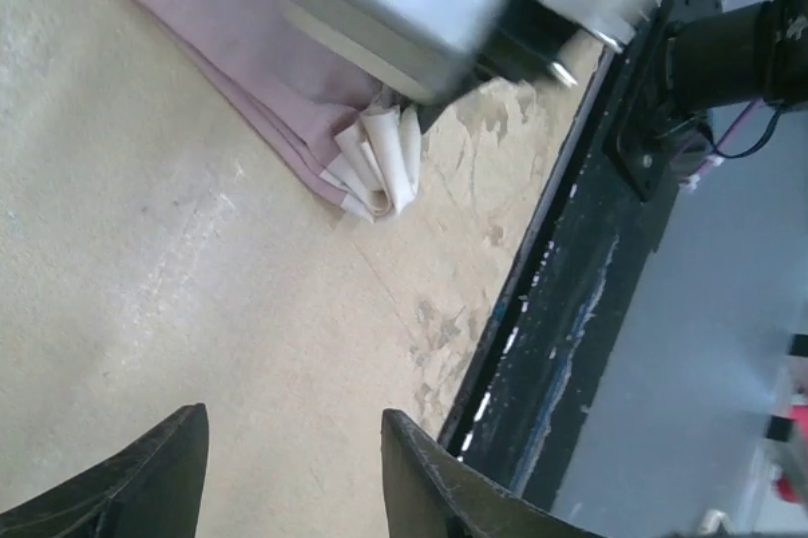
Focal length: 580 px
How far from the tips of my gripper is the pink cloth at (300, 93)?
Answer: The gap between the jaw tips and the pink cloth at (300, 93) is about 0.155 m.
